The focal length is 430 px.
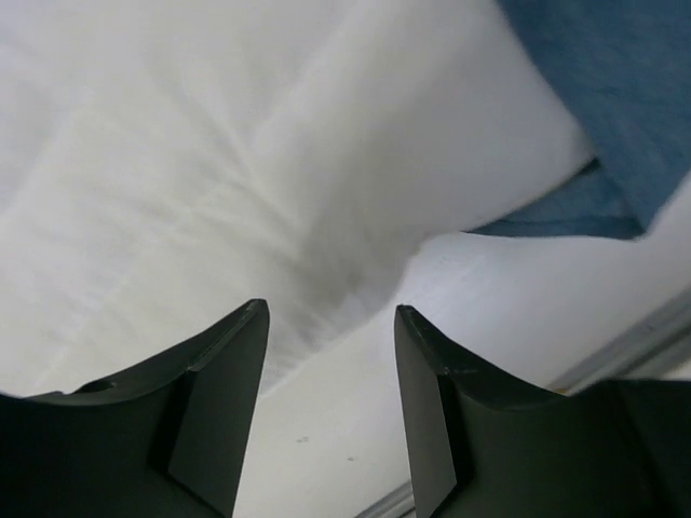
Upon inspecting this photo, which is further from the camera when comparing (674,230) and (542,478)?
(674,230)

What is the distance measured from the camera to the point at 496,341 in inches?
11.05

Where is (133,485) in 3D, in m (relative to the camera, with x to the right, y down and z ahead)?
(-0.032, 0.034, 0.063)

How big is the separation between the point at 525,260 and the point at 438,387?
0.208 meters

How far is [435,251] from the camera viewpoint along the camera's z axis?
10.16 inches

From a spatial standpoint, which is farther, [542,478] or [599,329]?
[599,329]

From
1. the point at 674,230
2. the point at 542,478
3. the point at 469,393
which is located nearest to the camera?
the point at 542,478

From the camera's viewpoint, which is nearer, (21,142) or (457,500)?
(457,500)

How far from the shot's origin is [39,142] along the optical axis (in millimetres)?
189

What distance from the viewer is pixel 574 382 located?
289 mm

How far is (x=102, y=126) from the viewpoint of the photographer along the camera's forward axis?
0.186m

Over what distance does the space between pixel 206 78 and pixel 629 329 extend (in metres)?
0.292

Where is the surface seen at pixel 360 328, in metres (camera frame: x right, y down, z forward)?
(0.009, 0.045, 0.279)

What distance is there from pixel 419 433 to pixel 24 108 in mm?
209

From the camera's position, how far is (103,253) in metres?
0.215

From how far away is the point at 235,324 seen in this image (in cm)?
11.5

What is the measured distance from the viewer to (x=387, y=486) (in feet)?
1.082

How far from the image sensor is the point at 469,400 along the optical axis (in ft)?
0.206

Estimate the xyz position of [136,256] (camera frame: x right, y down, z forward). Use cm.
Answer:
(-10.9, -0.2, 21.7)

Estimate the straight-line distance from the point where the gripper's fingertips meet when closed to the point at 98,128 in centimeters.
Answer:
13.5

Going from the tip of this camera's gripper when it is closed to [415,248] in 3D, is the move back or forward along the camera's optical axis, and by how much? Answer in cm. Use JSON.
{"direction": "forward", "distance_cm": 8.8}

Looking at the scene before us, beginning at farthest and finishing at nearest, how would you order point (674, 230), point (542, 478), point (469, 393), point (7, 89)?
point (674, 230) → point (7, 89) → point (469, 393) → point (542, 478)

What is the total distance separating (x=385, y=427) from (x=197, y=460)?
0.819 ft

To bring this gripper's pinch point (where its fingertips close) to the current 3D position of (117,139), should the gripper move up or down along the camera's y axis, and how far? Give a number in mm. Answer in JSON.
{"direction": "up", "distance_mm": 71}

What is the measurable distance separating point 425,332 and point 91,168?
175 mm

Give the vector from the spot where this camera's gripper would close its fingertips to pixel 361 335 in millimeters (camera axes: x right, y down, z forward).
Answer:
(16, 33, 133)

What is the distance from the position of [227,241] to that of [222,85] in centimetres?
7.4
